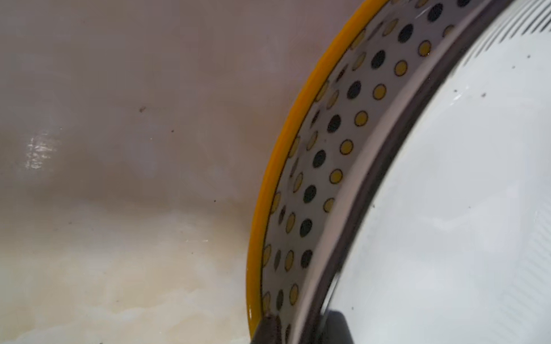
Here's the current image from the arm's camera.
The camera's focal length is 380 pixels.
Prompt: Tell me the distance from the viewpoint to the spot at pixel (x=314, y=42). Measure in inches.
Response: 5.0 in

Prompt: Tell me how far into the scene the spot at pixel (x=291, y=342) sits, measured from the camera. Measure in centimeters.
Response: 7.7 cm

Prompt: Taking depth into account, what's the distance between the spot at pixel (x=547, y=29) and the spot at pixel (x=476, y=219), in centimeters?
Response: 7.0 cm

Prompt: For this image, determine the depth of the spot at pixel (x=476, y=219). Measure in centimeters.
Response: 15.0 cm

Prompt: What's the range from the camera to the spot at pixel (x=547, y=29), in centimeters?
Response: 11.7 cm

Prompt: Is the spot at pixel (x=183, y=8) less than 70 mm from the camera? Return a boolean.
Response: false

